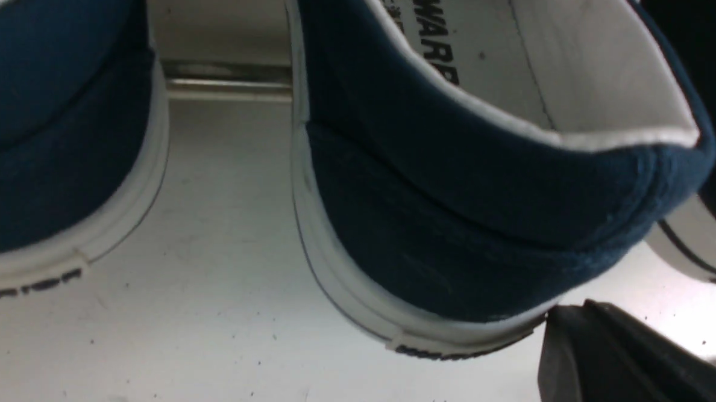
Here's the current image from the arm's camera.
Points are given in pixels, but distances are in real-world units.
What is the direct line distance between the point at <496, 380> and the point at <2, 285>? -> 18.2cm
As seen in the photo, which lies farther from the camera: the point at <134, 250> or the point at <219, 35>? -> the point at <219, 35>
Is it more than 9.9cm from the camera to the point at <307, 319>? -> yes
what is distance between the point at <134, 250> and the point at <219, 35> -> 9.9cm
